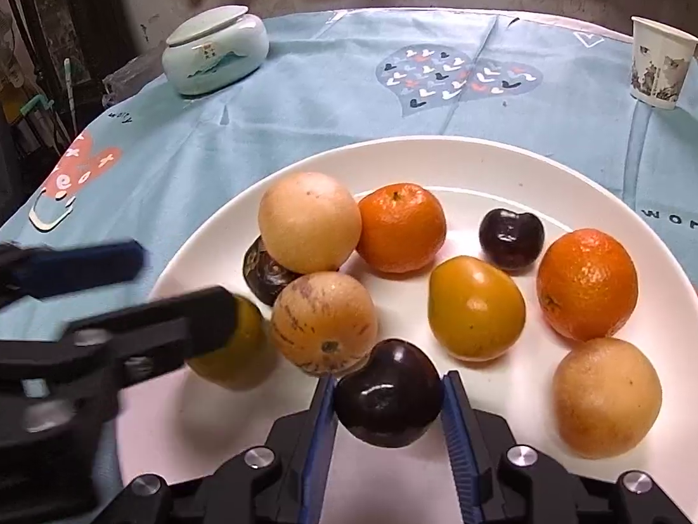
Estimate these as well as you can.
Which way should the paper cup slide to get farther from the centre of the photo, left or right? Right
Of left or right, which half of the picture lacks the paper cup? Left
